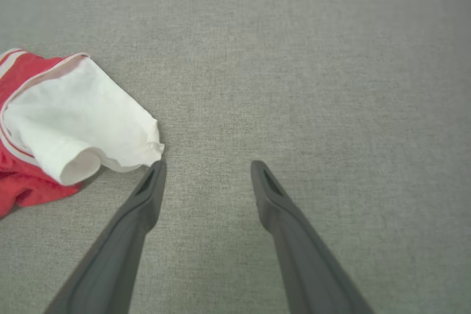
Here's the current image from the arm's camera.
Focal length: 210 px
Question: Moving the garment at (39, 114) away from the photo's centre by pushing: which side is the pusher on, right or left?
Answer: Right

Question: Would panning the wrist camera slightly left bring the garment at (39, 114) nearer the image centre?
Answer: Yes

